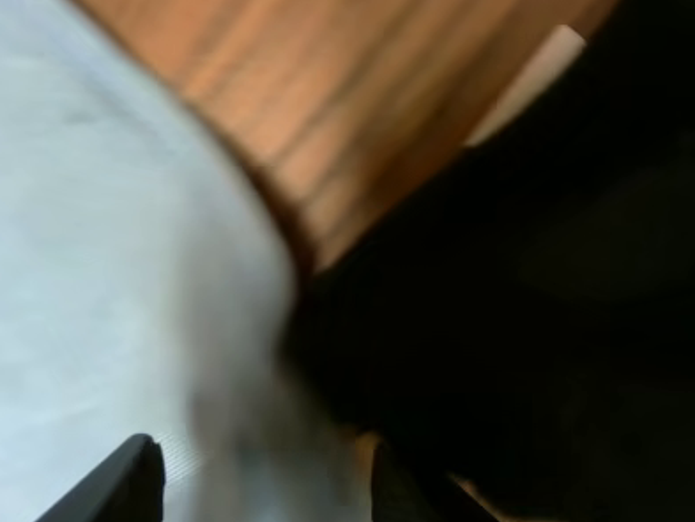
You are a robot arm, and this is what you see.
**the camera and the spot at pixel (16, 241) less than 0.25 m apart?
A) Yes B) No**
A) Yes

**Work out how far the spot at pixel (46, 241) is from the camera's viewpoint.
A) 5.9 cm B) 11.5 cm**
B) 11.5 cm

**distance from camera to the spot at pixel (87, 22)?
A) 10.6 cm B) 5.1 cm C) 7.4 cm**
A) 10.6 cm

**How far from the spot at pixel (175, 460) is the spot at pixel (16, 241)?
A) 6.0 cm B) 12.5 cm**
A) 6.0 cm

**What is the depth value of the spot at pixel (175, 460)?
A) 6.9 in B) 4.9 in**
B) 4.9 in

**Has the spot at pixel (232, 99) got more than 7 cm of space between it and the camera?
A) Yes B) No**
A) Yes

